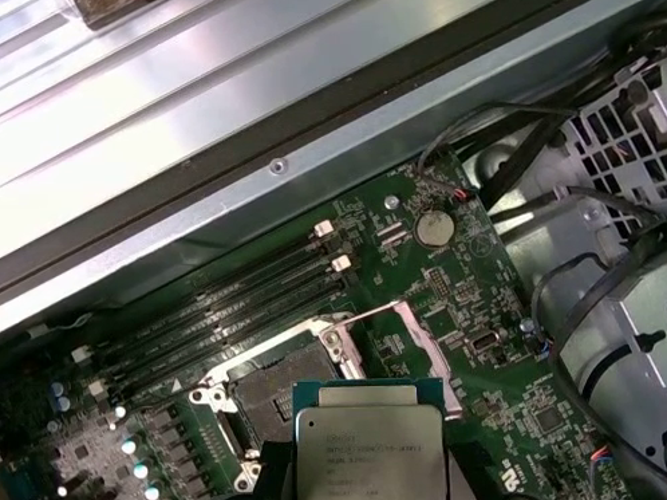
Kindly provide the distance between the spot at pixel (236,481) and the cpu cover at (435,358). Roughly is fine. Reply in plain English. In the real scene, the spot at pixel (236,481) and the cpu cover at (435,358) are separated by 13 centimetres, point to point.
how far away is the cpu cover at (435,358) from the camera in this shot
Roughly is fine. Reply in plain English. The z-distance from the camera to the cpu cover at (435,358) is 29 centimetres.
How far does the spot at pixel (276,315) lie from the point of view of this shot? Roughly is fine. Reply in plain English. The camera's distance to the spot at pixel (276,315) comes out to 29 centimetres.
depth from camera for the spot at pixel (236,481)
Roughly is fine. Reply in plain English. The spot at pixel (236,481) has a depth from the camera of 29 centimetres.
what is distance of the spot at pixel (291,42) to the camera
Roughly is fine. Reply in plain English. Along the camera's viewing axis, the spot at pixel (291,42) is 31 centimetres out.
